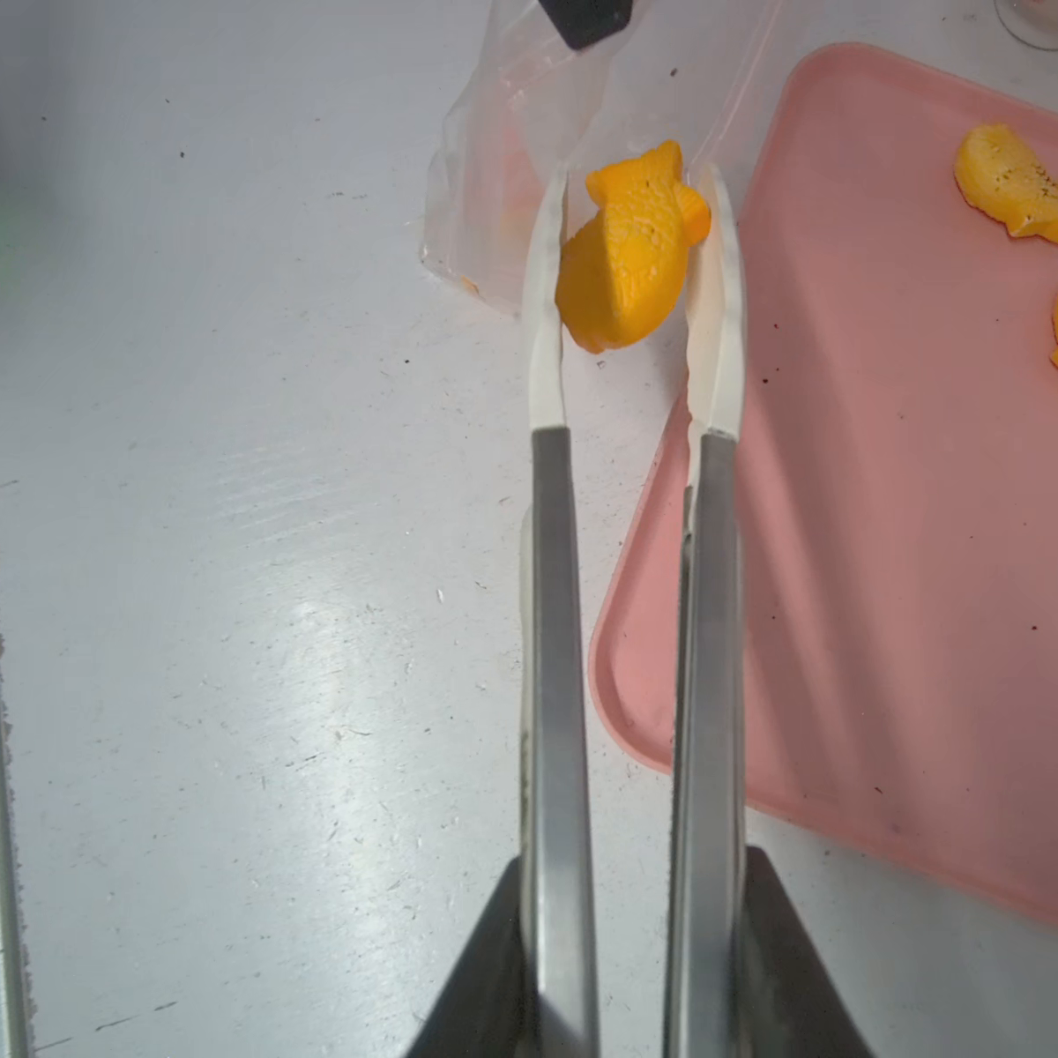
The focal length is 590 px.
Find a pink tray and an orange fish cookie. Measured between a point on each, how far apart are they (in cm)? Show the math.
Pink tray: at (946, 641), depth ~ 22.6 cm
Orange fish cookie: at (627, 253), depth ~ 14.9 cm
Difference across the image ~ 16.1 cm
Depth difference = 22.6 - 14.9 = 7.7 cm
Straight-line distance = sqrt(difference across the image**2 + depth difference**2) = sqrt(16.1**2 + 7.7**2) = 17.8 cm
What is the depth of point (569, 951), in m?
0.07
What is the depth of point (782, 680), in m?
0.22
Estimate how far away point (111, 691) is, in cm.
21.5
